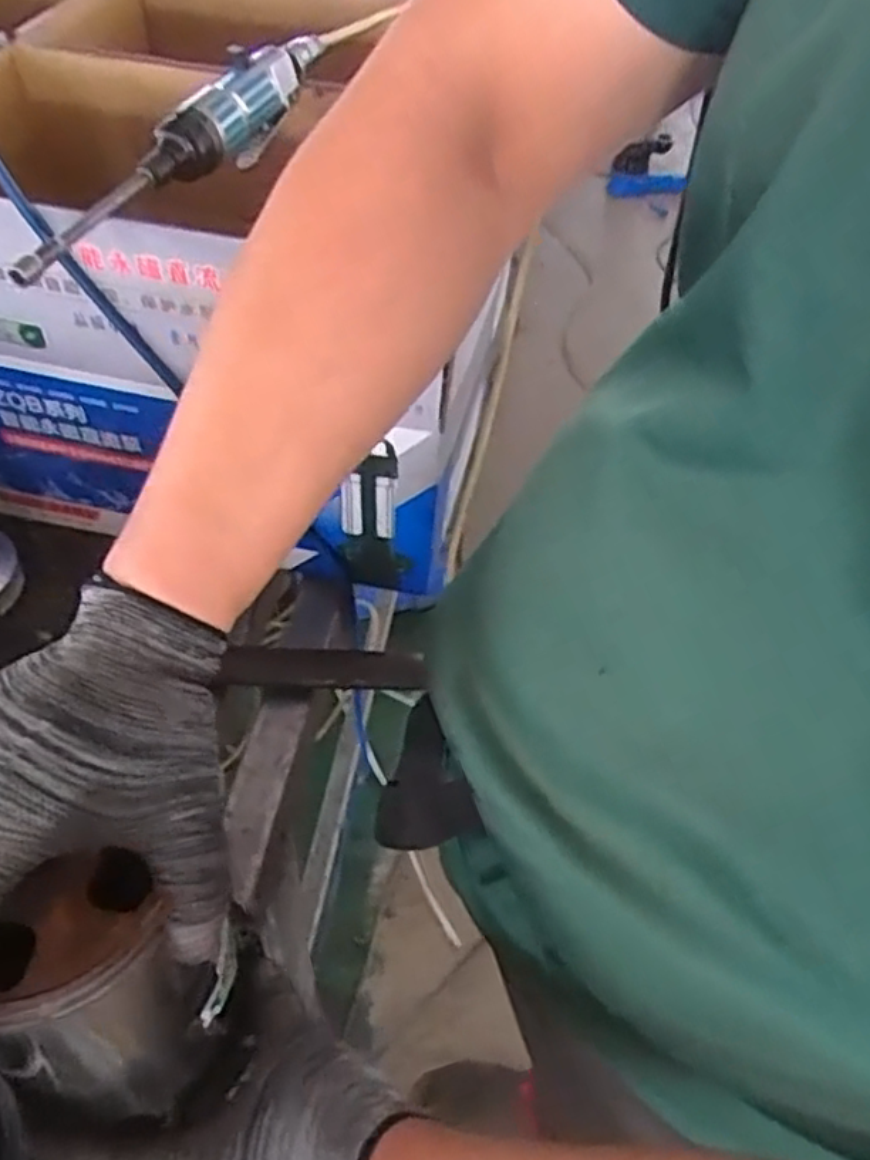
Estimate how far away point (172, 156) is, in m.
0.553
